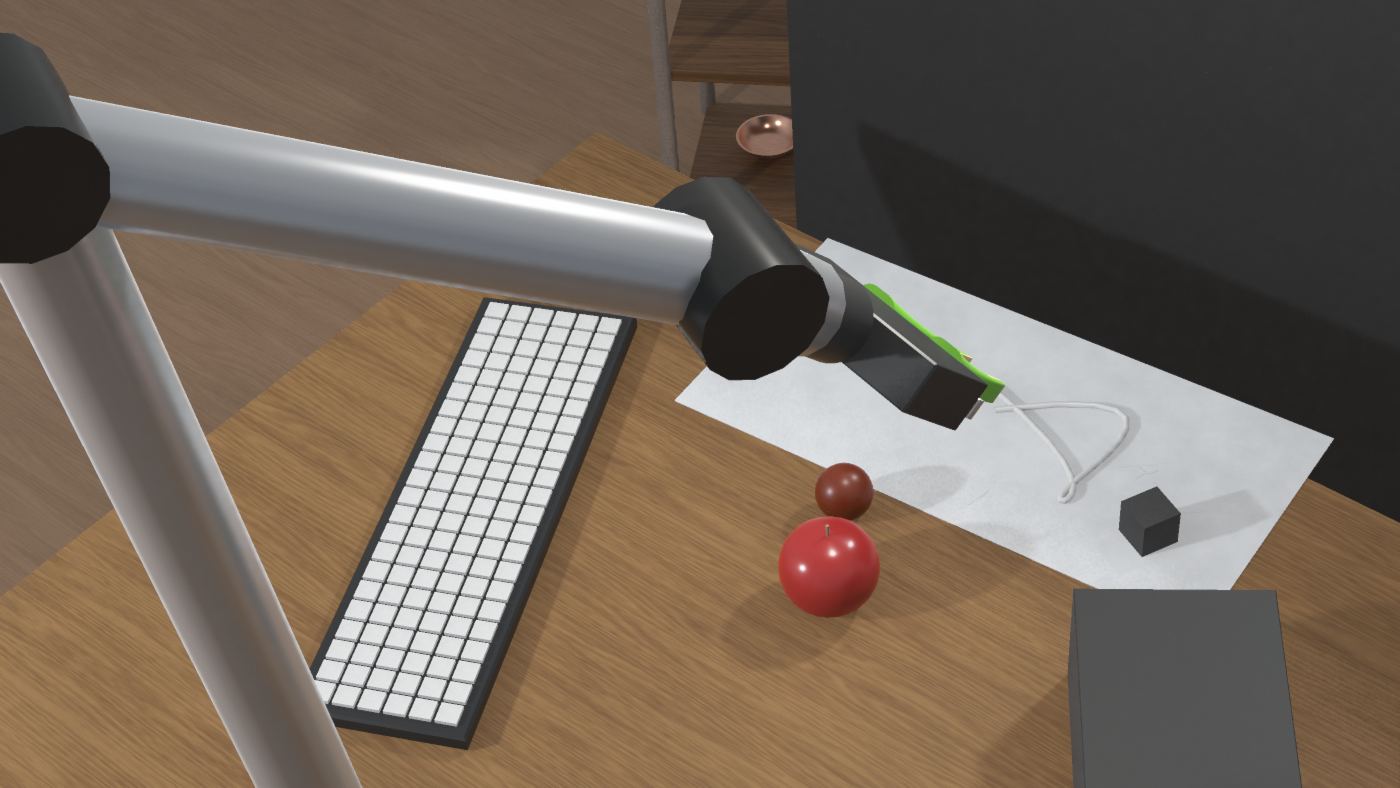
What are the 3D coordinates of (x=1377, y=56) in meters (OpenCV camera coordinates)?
(0.529, -0.264, 1.943)

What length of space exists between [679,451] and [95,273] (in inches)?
35.12

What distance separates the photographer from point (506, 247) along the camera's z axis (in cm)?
109.5

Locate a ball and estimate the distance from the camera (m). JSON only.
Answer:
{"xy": [844, 491], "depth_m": 1.816}

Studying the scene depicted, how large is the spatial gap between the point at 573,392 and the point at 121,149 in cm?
93.5

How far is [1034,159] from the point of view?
2272 mm

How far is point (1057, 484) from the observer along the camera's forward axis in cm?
185.9

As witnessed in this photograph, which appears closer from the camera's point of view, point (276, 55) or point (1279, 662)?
point (1279, 662)

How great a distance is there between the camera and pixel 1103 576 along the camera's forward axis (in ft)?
5.879

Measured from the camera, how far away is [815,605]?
174.8 centimetres

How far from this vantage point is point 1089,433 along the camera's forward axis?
189.4 centimetres

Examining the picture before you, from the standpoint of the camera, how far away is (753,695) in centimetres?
173.5

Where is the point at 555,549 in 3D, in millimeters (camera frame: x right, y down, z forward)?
(-107, 115, 1844)

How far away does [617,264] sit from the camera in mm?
1119

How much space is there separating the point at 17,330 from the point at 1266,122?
163.0cm

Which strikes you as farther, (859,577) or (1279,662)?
(859,577)

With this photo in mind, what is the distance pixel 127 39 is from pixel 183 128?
8.219 feet

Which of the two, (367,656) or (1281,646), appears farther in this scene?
(367,656)
